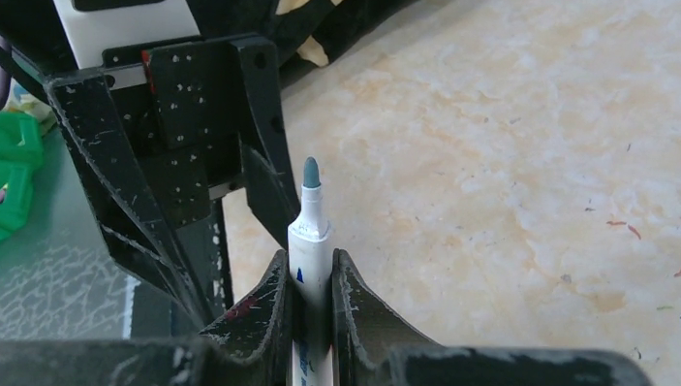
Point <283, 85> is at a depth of 57 centimeters.
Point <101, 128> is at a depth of 17 centimeters.
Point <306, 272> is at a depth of 12 centimeters.
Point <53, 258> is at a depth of 57 centimeters.
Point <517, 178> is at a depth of 35 centimeters.
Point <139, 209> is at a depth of 17 centimeters.
